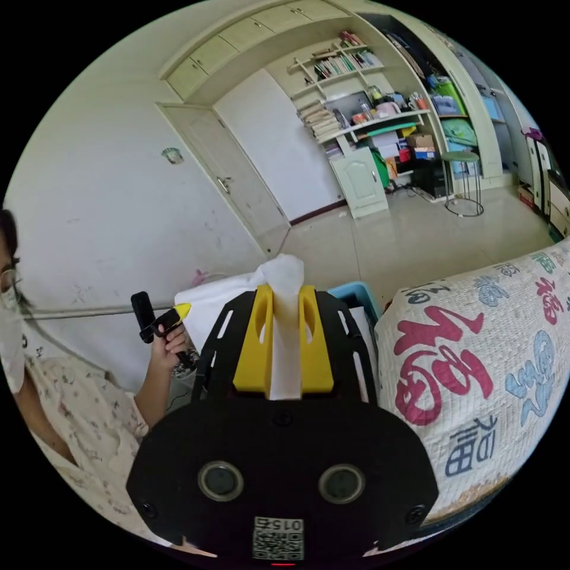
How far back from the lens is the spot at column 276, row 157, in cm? 376.1 centimetres
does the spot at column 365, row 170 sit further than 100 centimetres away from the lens yes
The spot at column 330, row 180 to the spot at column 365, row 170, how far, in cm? 142.3 centimetres
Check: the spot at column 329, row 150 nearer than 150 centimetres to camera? no
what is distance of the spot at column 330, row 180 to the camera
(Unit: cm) 389.2 centimetres
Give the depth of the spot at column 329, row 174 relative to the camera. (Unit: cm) 379.2 centimetres
